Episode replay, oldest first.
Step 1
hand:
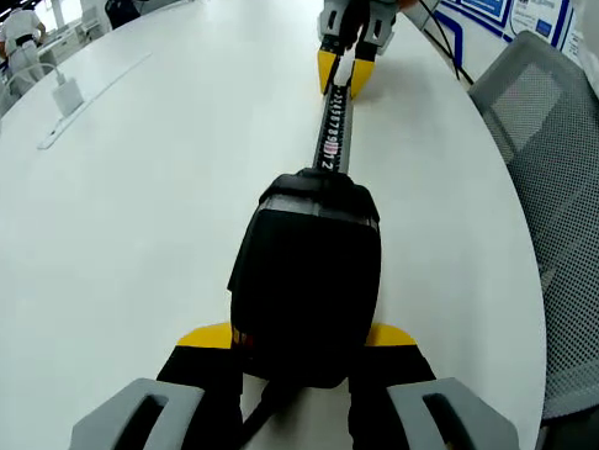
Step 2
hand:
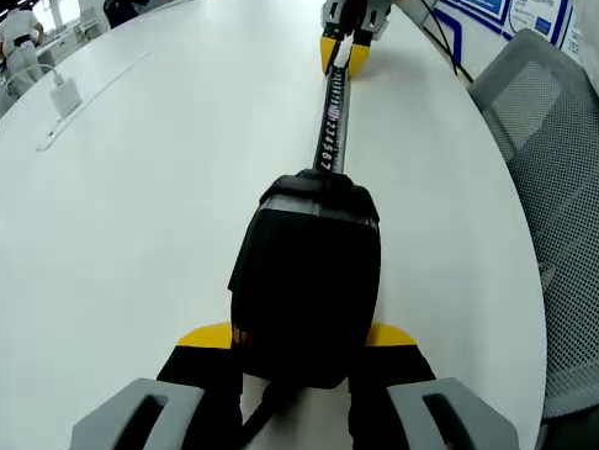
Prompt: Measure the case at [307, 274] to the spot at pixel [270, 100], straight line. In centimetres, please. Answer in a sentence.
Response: A string stretched from the case at [307, 274] to the spot at pixel [270, 100] would measure 23.7 cm.

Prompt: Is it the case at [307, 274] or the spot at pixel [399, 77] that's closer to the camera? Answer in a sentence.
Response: Looking at the case at [307, 274] and the spot at pixel [399, 77], the camera sits closer to the case at [307, 274].

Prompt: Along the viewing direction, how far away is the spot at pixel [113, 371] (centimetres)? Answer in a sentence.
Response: The estimated depth of the spot at pixel [113, 371] from the camera is 11.1 cm.

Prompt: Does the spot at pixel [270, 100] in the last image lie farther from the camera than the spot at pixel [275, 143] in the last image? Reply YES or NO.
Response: YES

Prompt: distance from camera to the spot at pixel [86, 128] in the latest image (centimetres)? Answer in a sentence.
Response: From the lens, the spot at pixel [86, 128] in the latest image is about 23.9 cm away.

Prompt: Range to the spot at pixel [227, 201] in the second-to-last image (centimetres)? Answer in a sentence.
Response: Seen from the camera, the spot at pixel [227, 201] in the second-to-last image lies at a depth of 18.3 cm.

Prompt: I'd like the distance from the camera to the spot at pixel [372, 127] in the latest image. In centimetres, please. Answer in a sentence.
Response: The camera is separated from the spot at pixel [372, 127] in the latest image by 23.2 cm.

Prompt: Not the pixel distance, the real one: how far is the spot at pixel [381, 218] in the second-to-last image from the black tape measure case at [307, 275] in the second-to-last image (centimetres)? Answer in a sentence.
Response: The distance separating the spot at pixel [381, 218] in the second-to-last image and the black tape measure case at [307, 275] in the second-to-last image is roughly 12.2 cm.

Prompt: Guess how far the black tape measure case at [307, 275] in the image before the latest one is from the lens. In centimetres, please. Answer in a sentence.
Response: The z-distance from the camera to the black tape measure case at [307, 275] in the image before the latest one is 7.0 cm.

